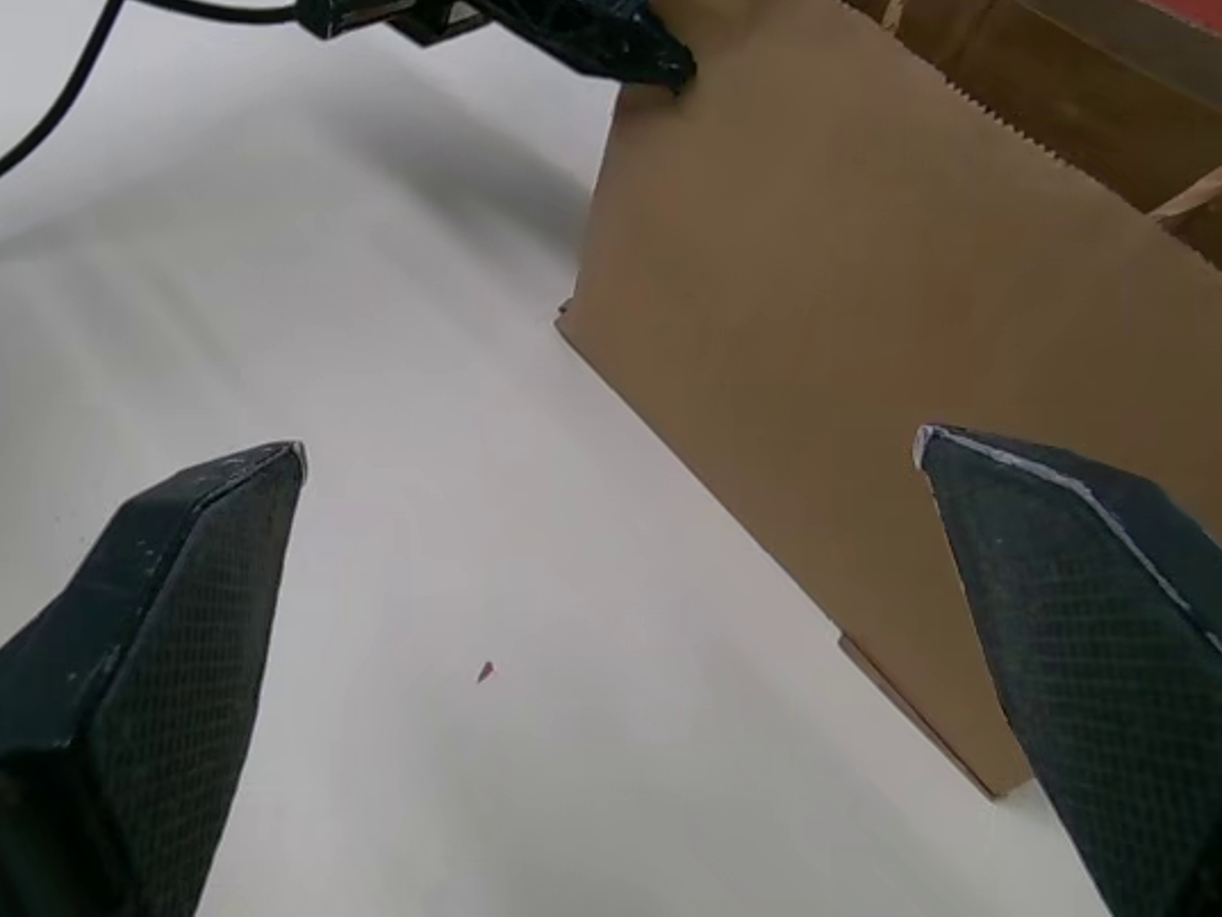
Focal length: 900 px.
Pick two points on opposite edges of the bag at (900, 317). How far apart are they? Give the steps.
Actual span: about 18.9 cm
Edge pixels: (712, 490), (1209, 35)
Span in pixels = sqrt((1209 - 712)^2 + (490 - 35)^2) = 674 px
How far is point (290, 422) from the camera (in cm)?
29.8
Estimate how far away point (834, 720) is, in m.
0.252
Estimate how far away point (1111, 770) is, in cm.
6.9
